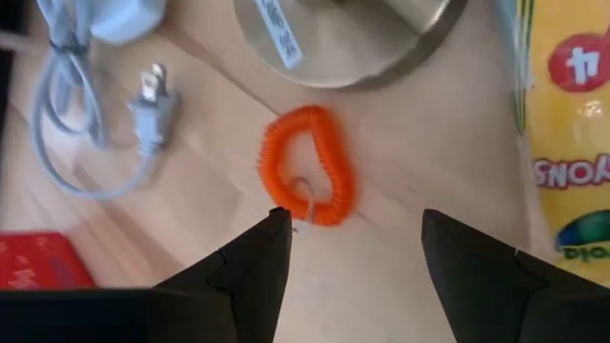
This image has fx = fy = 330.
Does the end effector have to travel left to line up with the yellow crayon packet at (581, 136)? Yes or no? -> No.
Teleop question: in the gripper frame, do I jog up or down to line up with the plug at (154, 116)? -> Up.
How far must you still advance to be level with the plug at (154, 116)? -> 79 mm.
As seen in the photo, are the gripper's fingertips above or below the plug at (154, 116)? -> Below.
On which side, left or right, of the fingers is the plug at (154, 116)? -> Left.
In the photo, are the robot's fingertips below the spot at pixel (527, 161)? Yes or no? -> Yes.
